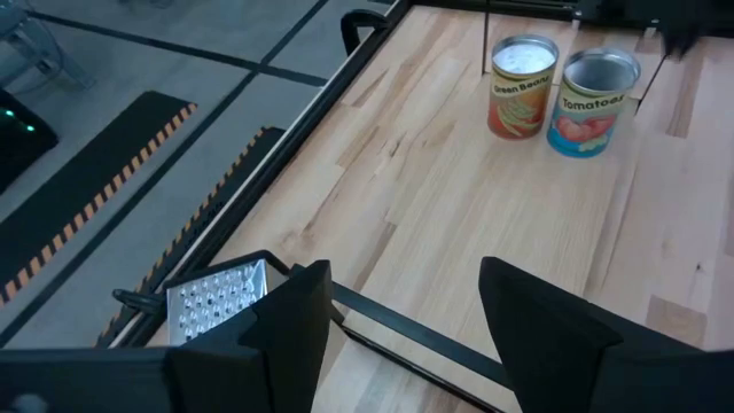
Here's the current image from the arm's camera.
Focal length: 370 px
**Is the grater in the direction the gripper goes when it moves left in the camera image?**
yes

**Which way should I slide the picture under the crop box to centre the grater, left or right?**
right

